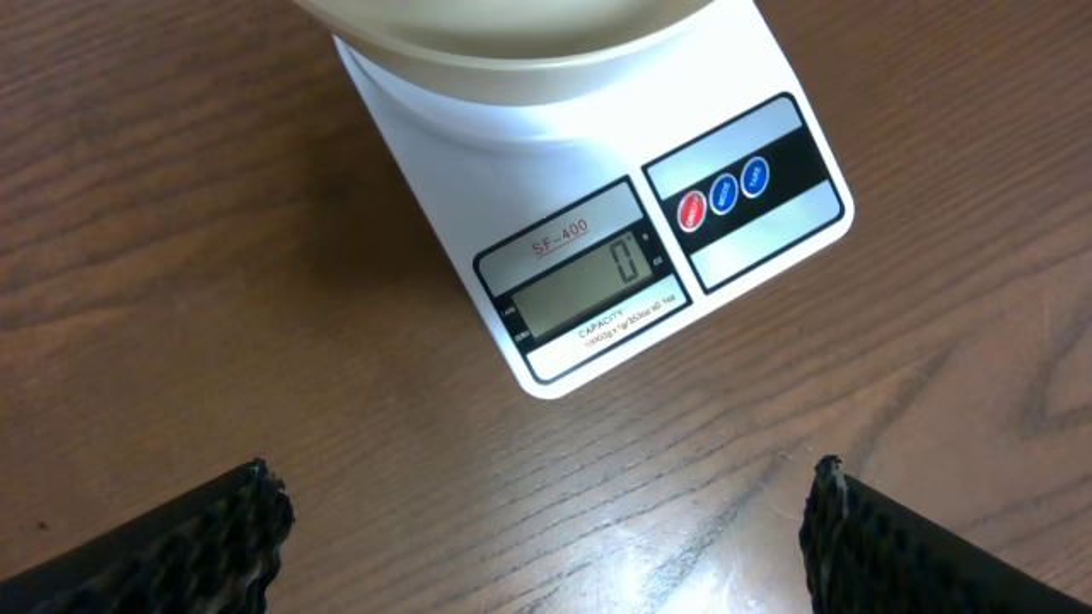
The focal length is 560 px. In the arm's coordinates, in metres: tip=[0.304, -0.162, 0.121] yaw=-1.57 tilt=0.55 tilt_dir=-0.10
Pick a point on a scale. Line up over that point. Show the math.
Scale: at (623, 202)
Going straight down, the gripper lands at: (527, 422)
Offset right in the image ≈ 0.034 m
Offset up in the image ≈ 0.086 m
Image right, in the arm's axes = (cos(yaw), sin(yaw)) = (cos(-1.57), sin(-1.57)) = (0.001, -1.000)
Image up, in the arm's axes = (-sin(yaw), cos(yaw)) = (1.000, 0.001)
Move = offset right × image right + offset up × image up = 0.034 × (0.001, -1.000) + 0.086 × (1.000, 0.001) = (0.086, -0.034) m
Goal = tip + move = (0.304, -0.162) + (0.086, -0.034) = (0.390, -0.196) m
Distance to move = √(0.086² + (-0.034)²) = 0.092 m
Lined up to begin with (within 0.02 m)? 0.092 ≥ 0.02, so no
